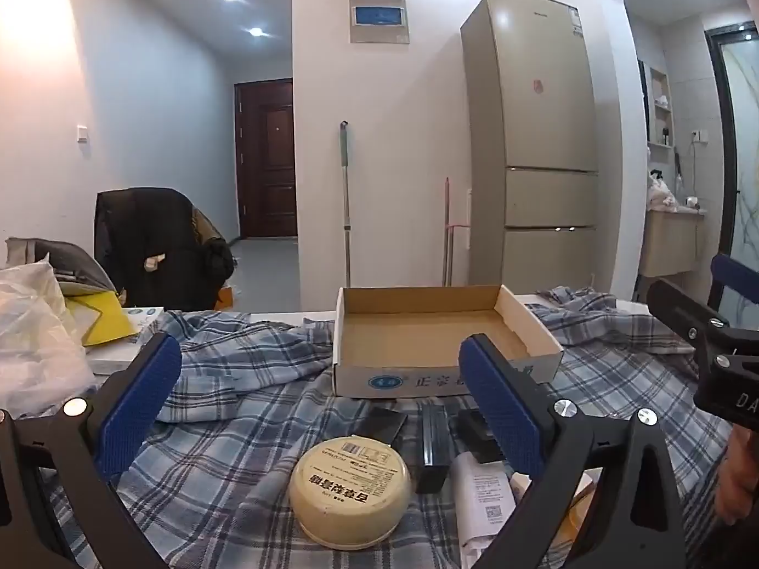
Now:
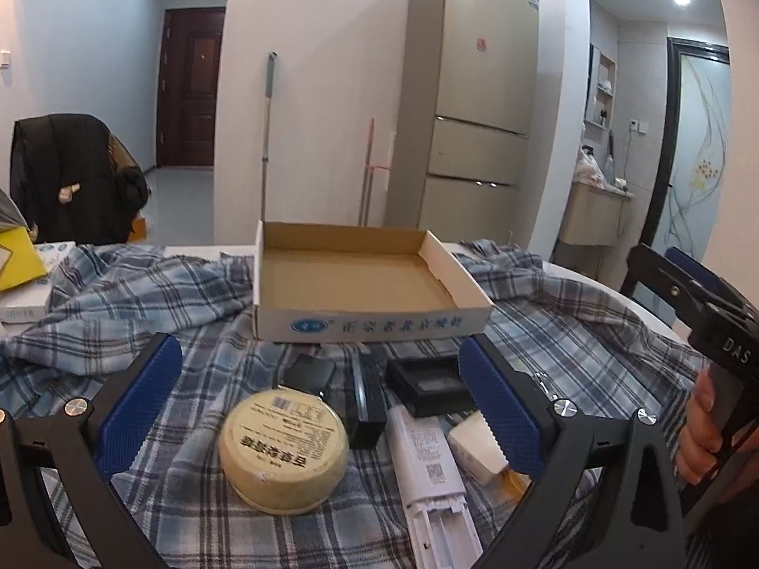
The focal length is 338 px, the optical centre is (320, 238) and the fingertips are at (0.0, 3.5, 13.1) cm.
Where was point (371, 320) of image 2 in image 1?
[444, 375]
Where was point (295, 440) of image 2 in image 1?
[359, 479]
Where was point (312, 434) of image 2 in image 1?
[376, 475]
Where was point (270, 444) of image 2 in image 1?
[336, 482]
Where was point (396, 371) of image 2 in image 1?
[465, 421]
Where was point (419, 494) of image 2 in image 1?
[475, 533]
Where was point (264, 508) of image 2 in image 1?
[326, 543]
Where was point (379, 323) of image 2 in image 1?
[452, 377]
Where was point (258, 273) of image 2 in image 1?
[338, 336]
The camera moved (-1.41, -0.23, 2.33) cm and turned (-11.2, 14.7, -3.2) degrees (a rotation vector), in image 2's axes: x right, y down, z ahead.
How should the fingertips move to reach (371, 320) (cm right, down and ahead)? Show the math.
In image 1: (444, 375)
Lens distortion: too large to triangulate
Depth ≈ 29.0 cm
Right of the camera ≈ 4.5 cm
Down from the camera ≈ 7.3 cm
From the fingertips = (right, down, depth) - fingertips = (4.5, 7.3, 29.0) - (0.0, 3.5, 13.1) = (4.5, 3.8, 15.9) cm
Between the fingers? no
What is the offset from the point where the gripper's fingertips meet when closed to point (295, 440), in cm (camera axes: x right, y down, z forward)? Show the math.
In image 1: (359, 479)
Lens distortion: too large to triangulate
Depth ≈ 15.2 cm
Right of the camera ≈ -1.3 cm
Down from the camera ≈ 10.5 cm
From the fingertips = (right, down, depth) - fingertips = (-1.3, 10.5, 15.2) - (0.0, 3.5, 13.1) = (-1.3, 7.0, 2.1) cm
Between the fingers? no
